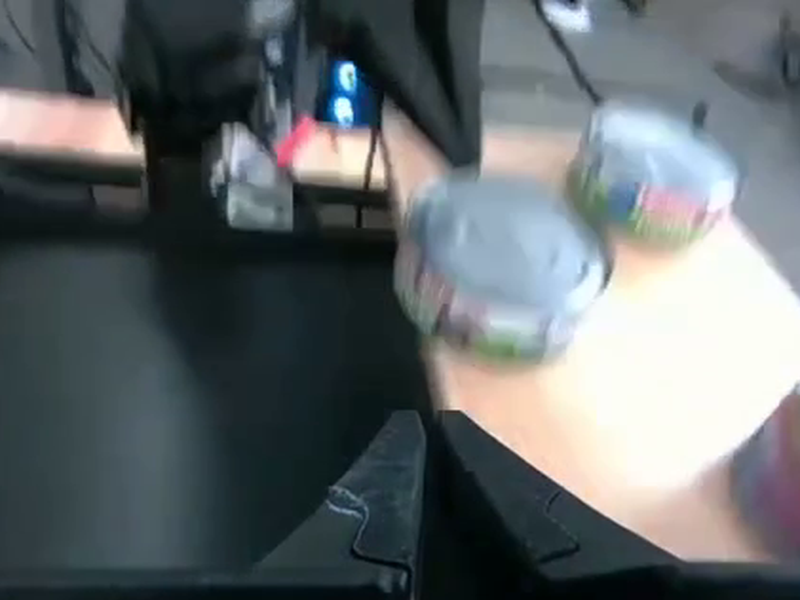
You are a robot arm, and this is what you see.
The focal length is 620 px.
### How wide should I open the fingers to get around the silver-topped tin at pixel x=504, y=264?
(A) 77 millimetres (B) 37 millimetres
A

